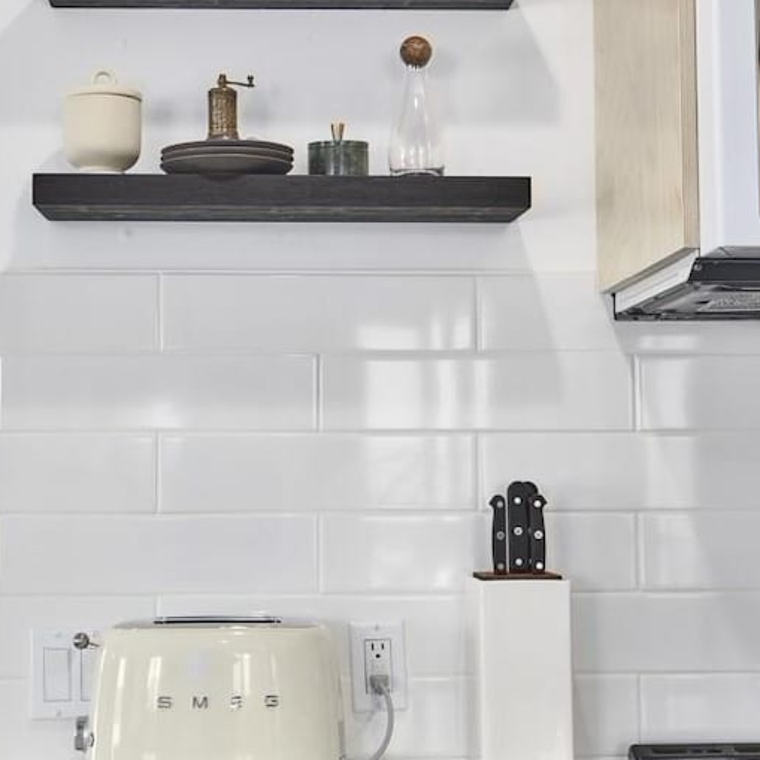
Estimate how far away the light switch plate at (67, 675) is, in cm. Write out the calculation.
Edge pixels: (63, 632), (63, 718)
Physical size: about 11.1 cm
Size in the image = 718 - 632 = 86 px
Focal length: about 1400 px
Depth = focal length * physical size / size in the image = 1400 * 11.1 / 86 = 180.7 cm
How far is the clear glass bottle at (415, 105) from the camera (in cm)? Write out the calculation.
Edge pixels: (416, 35), (415, 175)
Physical size: about 18.1 cm
Size in the image = sqrt((416 - 415)^2 + (175 - 35)^2) = 140 px
Depth = focal length * physical size / size in the image = 1400 * 18.1 / 140 = 181.0 cm
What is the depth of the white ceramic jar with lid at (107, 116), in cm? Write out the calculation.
Edge pixels: (102, 71), (102, 173)
Physical size: about 13.0 cm
Size in the image = 173 - 71 = 102 px
Depth = focal length * physical size / size in the image = 1400 * 13.0 / 102 = 178.4 cm
